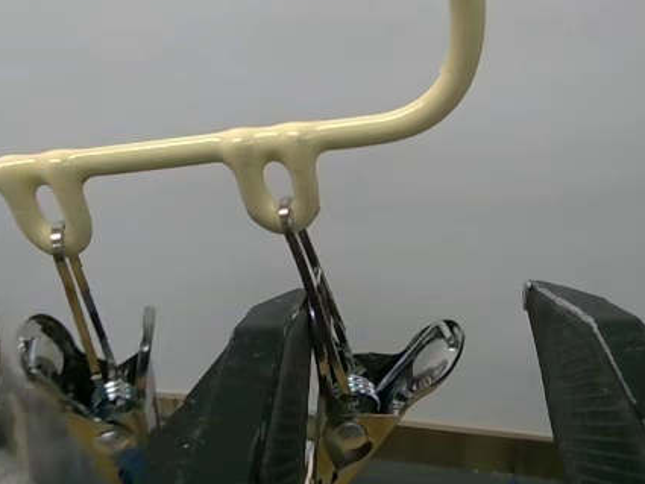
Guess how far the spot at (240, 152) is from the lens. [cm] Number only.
11.6
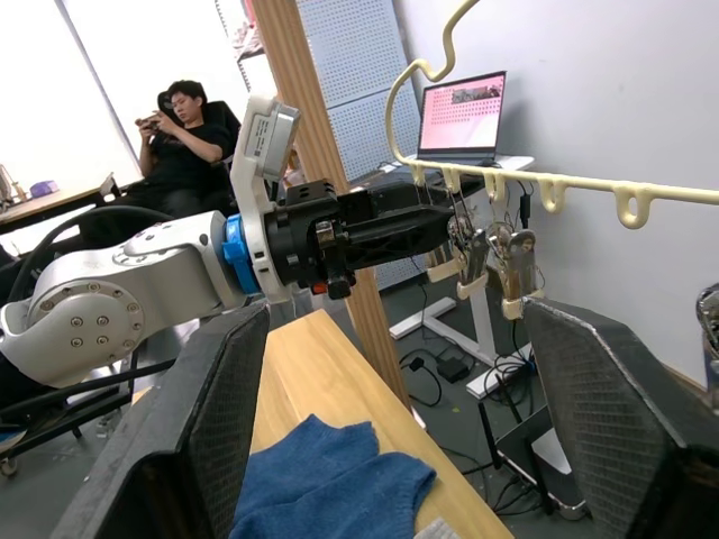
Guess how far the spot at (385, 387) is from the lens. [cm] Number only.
55.9
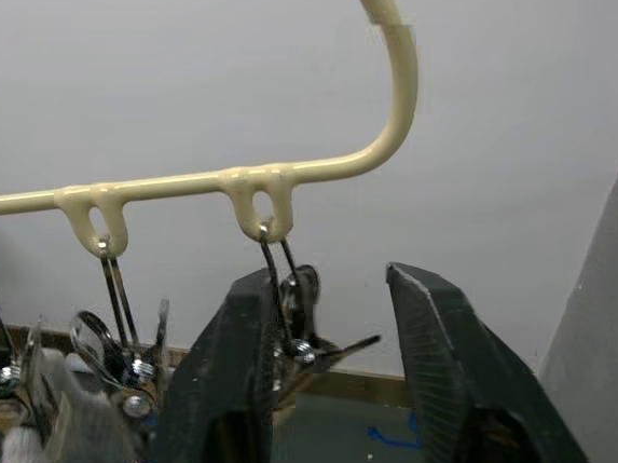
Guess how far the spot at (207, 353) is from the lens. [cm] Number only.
7.0
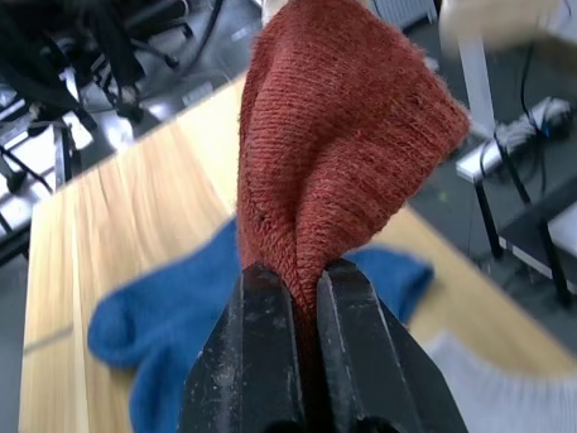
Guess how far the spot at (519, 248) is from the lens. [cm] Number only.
116.1
